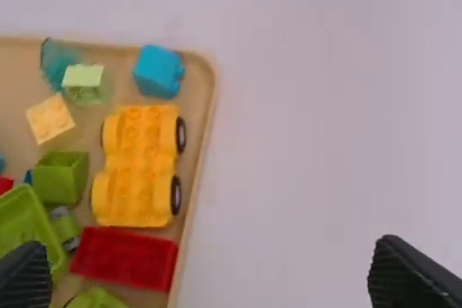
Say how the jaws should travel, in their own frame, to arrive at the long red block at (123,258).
Using the gripper's own axes, the move from the fingertips to the long red block at (123,258) is 5.6 cm to the left, 14.4 cm down and 14.2 cm forward.
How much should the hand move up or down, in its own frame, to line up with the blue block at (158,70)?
The up/down offset of the blue block at (158,70) from the tool axis, in the gripper's frame, is 5.9 cm down.
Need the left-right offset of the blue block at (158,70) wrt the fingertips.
Taken left-right from the claw, the blue block at (158,70) is located 4.2 cm to the left.
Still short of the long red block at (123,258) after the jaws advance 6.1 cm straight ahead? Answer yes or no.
Yes
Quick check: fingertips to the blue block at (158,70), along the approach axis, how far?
Depth-wise, along the approach, the blue block at (158,70) lies in front of the fingers by 26.2 cm.
